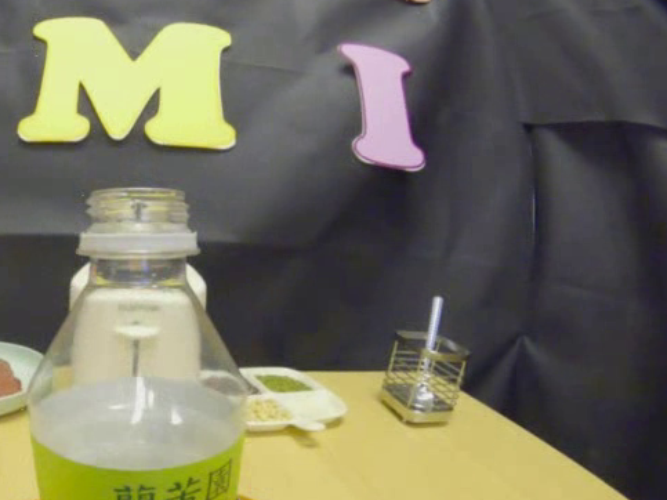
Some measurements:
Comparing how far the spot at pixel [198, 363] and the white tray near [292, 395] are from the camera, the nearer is the spot at pixel [198, 363].
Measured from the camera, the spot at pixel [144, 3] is 0.639 m away.
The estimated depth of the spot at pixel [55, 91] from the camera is 0.566 m.
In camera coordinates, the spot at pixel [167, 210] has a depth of 0.112 m.
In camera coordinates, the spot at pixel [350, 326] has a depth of 0.788 m.
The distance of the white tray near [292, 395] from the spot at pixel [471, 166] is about 0.698 m.
